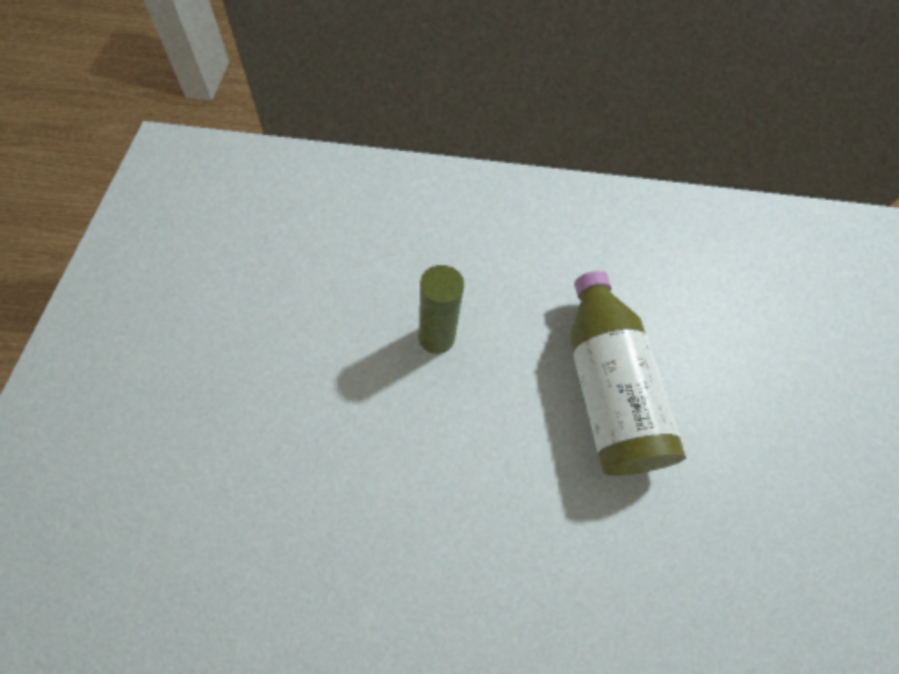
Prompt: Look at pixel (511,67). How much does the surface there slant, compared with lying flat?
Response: 90°

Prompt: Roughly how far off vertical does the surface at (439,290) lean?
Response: 89°

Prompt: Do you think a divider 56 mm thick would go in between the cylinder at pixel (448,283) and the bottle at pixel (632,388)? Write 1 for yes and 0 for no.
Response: 1

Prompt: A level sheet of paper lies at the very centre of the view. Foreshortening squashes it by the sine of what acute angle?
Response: 62°

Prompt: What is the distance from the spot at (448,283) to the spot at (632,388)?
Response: 157 mm

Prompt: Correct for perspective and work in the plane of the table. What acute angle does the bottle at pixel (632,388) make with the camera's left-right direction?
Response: 83°

